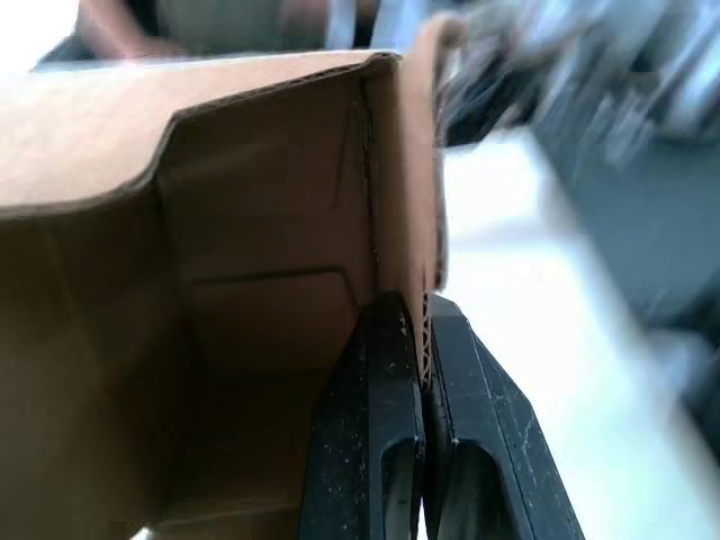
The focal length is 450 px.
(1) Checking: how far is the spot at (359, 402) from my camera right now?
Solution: I'd say 62 millimetres.
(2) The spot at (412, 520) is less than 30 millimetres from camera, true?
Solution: No.
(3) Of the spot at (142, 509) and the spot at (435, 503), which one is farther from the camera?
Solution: My answer is the spot at (142, 509).
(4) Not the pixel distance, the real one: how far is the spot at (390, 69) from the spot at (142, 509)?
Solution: 102 millimetres
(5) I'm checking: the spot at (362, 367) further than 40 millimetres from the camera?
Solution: Yes.
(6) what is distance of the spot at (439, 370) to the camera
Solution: The spot at (439, 370) sits about 66 millimetres away.
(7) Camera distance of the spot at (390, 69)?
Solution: Roughly 72 millimetres from the viewpoint.
